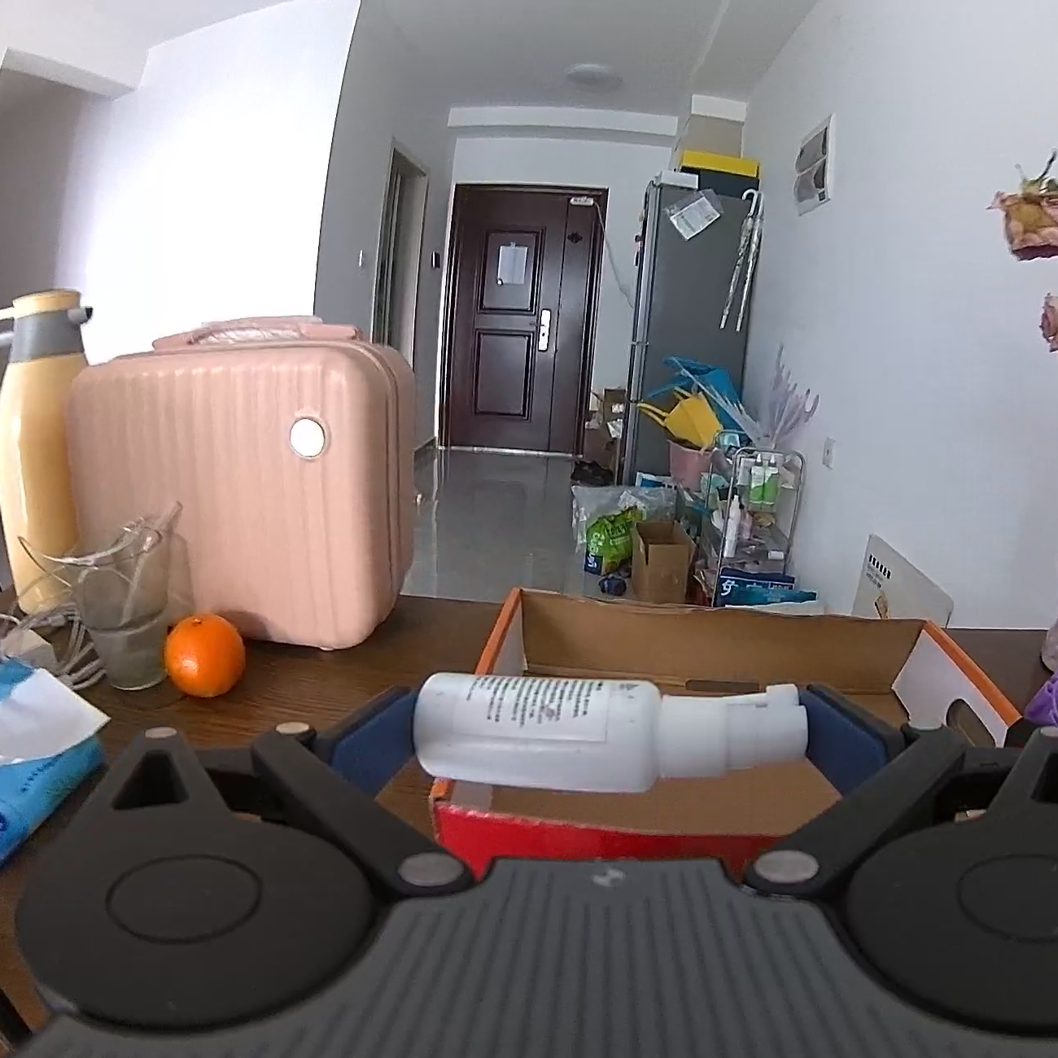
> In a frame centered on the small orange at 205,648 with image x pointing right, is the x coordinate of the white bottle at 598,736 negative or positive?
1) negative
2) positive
2
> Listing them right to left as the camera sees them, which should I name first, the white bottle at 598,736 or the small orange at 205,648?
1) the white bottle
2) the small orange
1
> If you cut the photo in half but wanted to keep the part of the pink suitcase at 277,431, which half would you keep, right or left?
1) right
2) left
2
